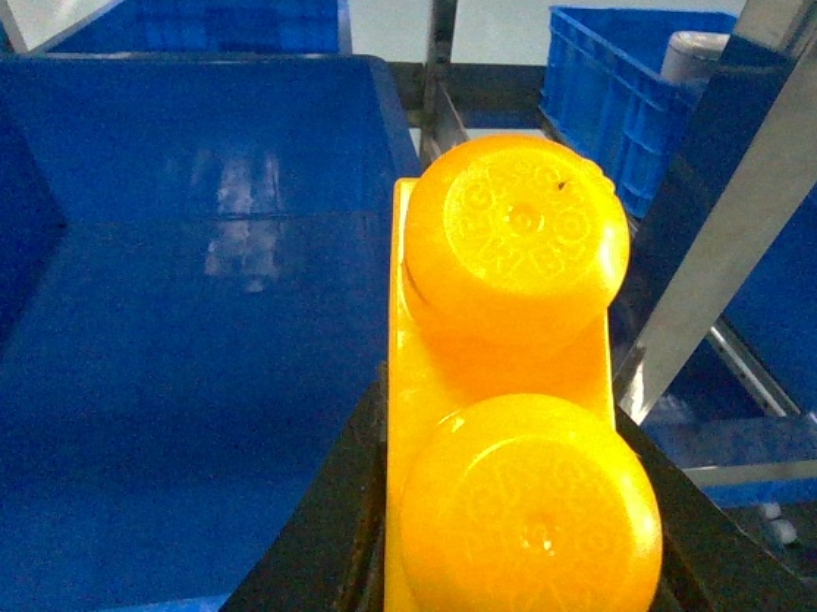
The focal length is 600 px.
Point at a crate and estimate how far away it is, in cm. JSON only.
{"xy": [140, 21], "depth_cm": 88.2}
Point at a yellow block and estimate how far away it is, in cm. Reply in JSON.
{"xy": [521, 508], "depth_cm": 6.1}
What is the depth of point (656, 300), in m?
0.28
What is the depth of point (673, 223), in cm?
25.7
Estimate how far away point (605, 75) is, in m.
0.78
